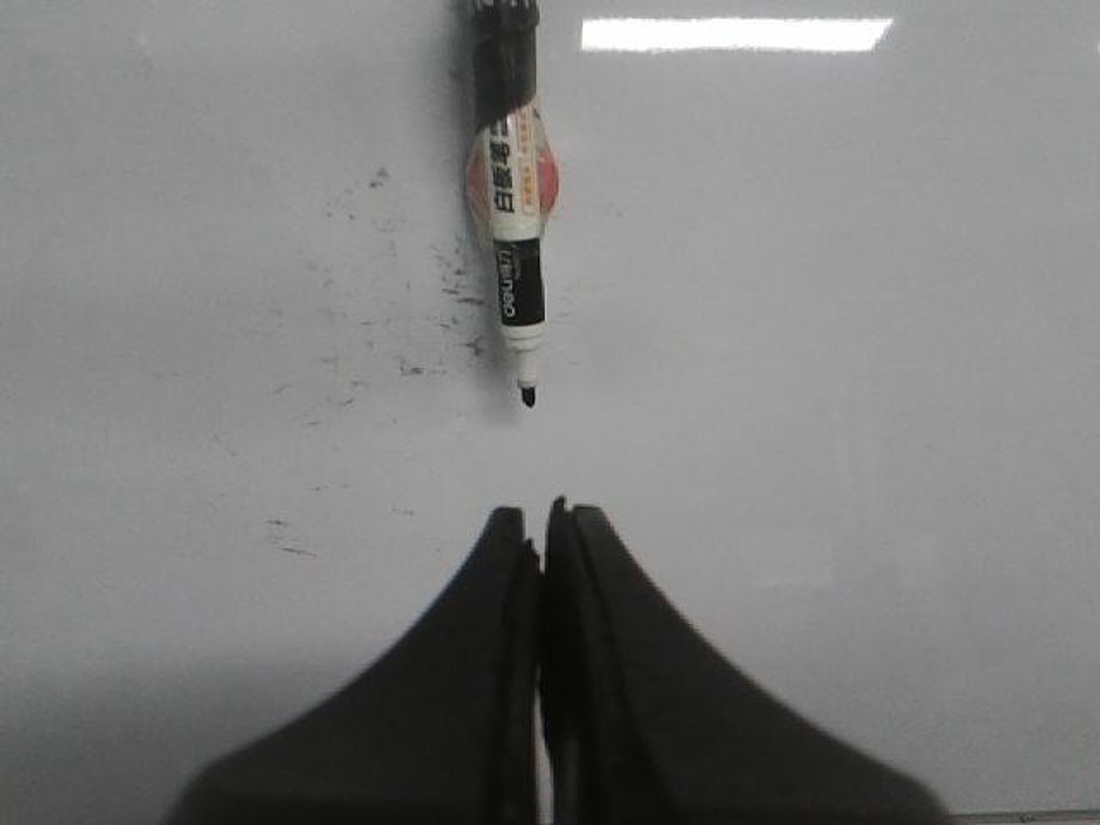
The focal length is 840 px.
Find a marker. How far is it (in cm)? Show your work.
Position in the image: (509, 129)
Edge pixels: (486, 203), (541, 202)
Size in the image = √((541 − 486)² + (203 − 202)²) = 55 px
Actual size ≈ 1.6 cm
Depth = focal length × actual size / size in the image = 840 × 1.6 / 55 = 24.4 cm
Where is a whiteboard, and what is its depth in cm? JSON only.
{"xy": [818, 391], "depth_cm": 30.0}
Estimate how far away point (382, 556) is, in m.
0.312
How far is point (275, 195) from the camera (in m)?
0.272
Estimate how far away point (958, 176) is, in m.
0.277
